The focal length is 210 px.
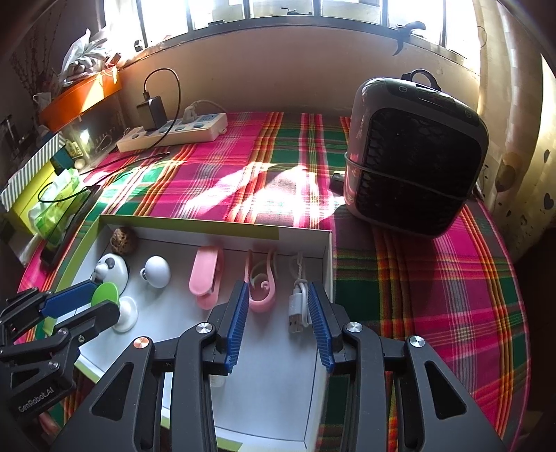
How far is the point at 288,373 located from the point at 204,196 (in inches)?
7.64

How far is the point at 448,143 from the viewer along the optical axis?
0.101 m

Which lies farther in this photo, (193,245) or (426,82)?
(426,82)

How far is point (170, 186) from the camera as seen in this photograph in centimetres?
24.8

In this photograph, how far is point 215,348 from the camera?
70mm

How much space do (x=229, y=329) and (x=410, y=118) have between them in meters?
0.159

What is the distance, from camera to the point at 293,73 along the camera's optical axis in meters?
0.346

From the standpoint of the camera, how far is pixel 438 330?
0.122 m

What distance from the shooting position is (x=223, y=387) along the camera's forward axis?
112 mm

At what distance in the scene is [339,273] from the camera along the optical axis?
0.163 m

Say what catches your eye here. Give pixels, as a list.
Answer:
- white USB cable [298,306]

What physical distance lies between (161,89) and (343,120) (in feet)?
1.454

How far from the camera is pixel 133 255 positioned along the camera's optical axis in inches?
7.15

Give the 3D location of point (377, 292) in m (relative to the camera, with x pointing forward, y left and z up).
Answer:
(0.151, -0.079, -0.047)

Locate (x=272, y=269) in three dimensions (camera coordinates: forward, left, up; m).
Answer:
(0.150, 0.003, -0.026)

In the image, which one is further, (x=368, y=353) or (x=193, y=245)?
(x=193, y=245)

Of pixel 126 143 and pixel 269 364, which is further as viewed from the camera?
pixel 126 143

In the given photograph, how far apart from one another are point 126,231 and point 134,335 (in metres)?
0.099
